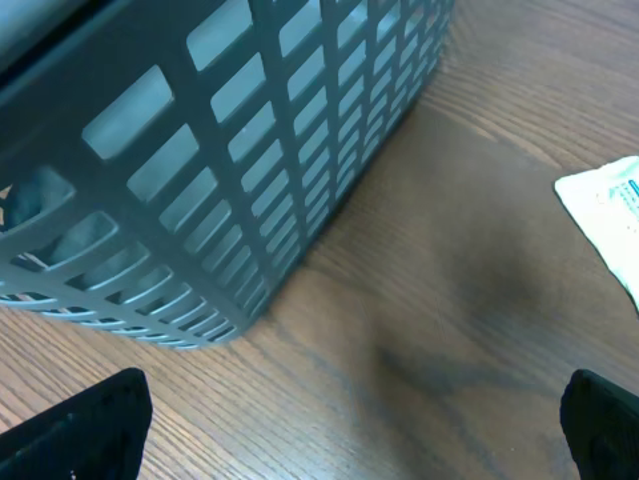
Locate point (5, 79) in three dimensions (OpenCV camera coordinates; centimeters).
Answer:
(-5.9, -3.0, 8.6)

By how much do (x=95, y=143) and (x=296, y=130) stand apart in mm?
97

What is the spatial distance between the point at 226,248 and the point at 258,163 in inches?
1.77

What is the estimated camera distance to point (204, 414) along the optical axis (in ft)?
0.999

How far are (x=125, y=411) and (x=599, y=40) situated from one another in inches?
20.53

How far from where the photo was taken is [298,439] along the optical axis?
28.9 cm

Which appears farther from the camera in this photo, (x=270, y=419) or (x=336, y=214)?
(x=336, y=214)

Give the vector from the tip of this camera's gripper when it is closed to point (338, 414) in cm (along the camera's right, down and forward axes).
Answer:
(0.7, 8.4, 19.8)

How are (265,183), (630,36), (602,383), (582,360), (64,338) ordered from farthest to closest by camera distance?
1. (630,36)
2. (64,338)
3. (582,360)
4. (265,183)
5. (602,383)

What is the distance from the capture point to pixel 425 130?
390 mm

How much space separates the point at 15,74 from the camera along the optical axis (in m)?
0.086

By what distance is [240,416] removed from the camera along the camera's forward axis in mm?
301

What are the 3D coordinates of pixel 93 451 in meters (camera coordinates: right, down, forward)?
(-0.042, 0.039, 0.083)

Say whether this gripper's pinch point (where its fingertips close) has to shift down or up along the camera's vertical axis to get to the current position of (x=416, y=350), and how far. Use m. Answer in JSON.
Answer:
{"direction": "down", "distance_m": 0.045}

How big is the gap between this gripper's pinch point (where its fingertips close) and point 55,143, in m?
0.087

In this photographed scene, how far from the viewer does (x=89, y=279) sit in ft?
0.516

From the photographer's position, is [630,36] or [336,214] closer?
[336,214]

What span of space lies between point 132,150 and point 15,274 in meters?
0.048

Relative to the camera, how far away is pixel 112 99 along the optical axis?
107mm

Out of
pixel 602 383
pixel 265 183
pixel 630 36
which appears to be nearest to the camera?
pixel 602 383

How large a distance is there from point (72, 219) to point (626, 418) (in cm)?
13.6

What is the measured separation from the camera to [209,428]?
0.300 meters

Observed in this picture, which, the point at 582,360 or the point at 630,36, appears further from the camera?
the point at 630,36

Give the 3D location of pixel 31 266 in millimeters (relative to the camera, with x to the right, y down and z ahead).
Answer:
(-83, 7, 131)

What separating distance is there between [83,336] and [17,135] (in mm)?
287

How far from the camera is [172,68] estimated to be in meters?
0.117

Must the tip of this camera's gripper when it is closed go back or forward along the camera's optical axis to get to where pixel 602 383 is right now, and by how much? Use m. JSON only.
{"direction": "back", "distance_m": 0.018}
